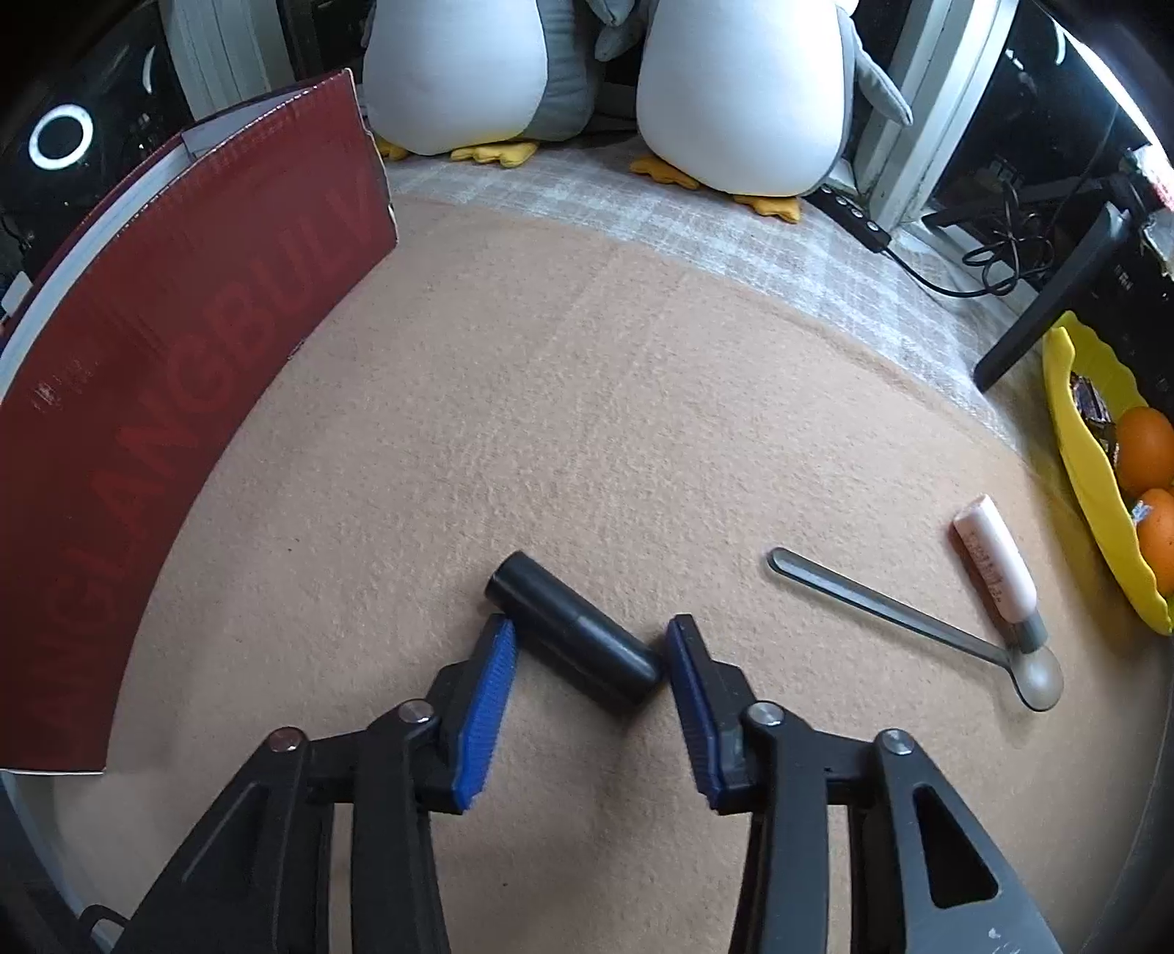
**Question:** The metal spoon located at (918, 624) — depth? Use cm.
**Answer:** 12.5 cm.

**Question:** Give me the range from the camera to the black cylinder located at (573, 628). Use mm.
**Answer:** It's roughly 114 mm from the lens.

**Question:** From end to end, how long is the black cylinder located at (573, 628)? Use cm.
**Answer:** That's around 5.4 cm.

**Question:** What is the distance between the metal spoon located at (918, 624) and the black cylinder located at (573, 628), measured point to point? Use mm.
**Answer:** Estimated: 121 mm.

